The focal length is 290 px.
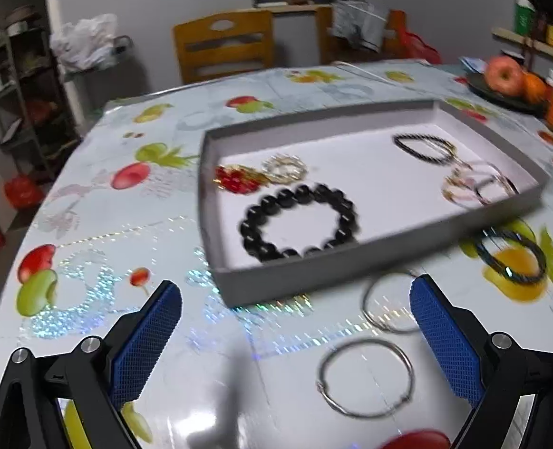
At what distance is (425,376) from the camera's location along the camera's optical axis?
0.13m

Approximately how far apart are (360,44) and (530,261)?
1.20m

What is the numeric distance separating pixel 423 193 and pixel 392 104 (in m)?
0.14

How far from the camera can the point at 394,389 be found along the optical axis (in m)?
0.12

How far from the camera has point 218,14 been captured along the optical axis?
954 millimetres

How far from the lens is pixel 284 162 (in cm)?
28.5

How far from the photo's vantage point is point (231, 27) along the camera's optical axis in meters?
0.99

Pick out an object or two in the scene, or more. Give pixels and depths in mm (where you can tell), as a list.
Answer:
- black bead bracelet [299,222]
- fruit-print tablecloth [116,248]: 222 mm

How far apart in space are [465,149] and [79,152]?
0.55m

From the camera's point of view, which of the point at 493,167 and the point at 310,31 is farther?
the point at 310,31

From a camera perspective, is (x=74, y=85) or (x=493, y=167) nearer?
(x=493, y=167)

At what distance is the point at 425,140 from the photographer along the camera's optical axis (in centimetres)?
29.7

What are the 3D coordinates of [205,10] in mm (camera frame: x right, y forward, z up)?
(-326, 987, 907)

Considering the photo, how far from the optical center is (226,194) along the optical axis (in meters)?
0.26

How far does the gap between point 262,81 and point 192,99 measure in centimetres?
14.5

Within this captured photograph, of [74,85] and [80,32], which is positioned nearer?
[80,32]

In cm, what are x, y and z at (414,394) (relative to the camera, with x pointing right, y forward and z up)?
(6.9, 12.1, -9.0)

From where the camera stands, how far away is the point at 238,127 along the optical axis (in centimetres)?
29.1
